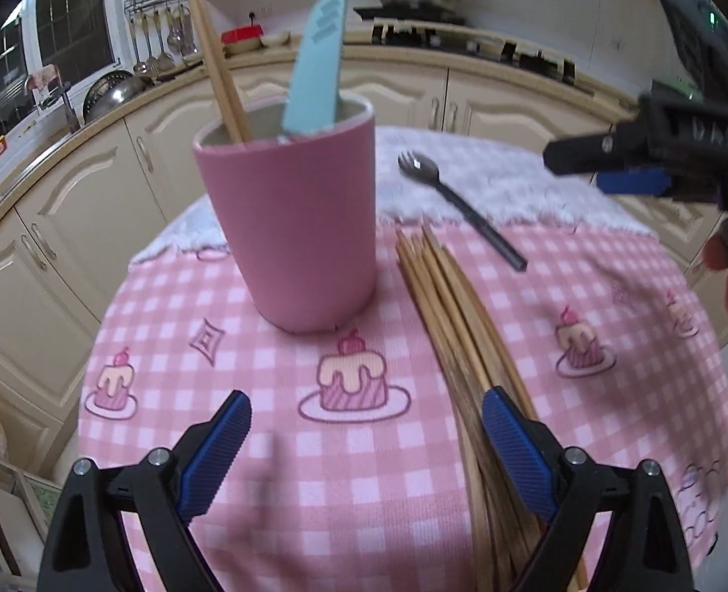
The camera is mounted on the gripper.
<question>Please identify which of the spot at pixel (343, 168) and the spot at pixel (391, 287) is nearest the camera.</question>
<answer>the spot at pixel (343, 168)</answer>
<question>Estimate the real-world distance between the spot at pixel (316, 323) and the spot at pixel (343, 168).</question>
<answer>8.8 cm</answer>
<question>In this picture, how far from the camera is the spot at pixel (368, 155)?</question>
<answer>11.7 cm</answer>
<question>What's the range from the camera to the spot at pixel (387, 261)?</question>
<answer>20.6 cm</answer>
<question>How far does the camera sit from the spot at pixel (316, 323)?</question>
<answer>16.6 cm</answer>
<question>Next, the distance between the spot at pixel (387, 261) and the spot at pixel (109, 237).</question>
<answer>100.2 cm</answer>
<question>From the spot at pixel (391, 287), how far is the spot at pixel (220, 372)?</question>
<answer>11.6 cm</answer>
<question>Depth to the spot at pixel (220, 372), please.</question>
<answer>15.5 cm</answer>
